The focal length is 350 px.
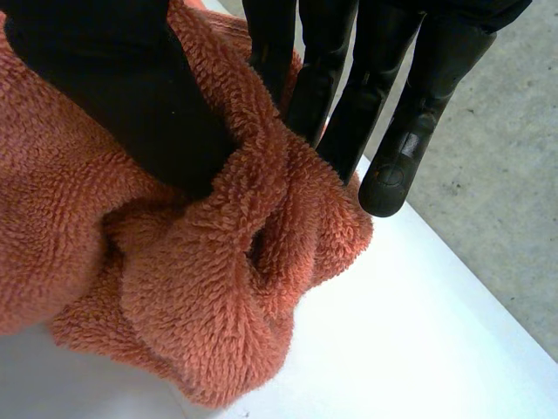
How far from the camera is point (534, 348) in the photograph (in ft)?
1.63

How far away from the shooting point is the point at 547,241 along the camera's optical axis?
0.50 meters

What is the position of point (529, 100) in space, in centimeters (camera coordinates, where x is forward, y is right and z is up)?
(49.1, 36.6, 15.3)

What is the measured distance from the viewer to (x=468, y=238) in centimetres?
55.7

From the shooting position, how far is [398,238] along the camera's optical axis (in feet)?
1.48

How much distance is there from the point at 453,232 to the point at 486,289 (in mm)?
99

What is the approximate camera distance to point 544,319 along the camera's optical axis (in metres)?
0.52

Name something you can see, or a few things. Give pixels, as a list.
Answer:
- towel (201, 288)

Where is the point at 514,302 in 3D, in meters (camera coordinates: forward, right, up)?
(0.536, 0.376, -0.151)

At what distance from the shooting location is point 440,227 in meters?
0.58

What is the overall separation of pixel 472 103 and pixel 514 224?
19.8 cm

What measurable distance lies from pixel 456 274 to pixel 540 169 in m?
0.20

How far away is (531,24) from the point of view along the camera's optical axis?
47.9 centimetres

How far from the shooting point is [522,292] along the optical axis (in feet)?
1.74

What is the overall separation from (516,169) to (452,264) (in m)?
0.17
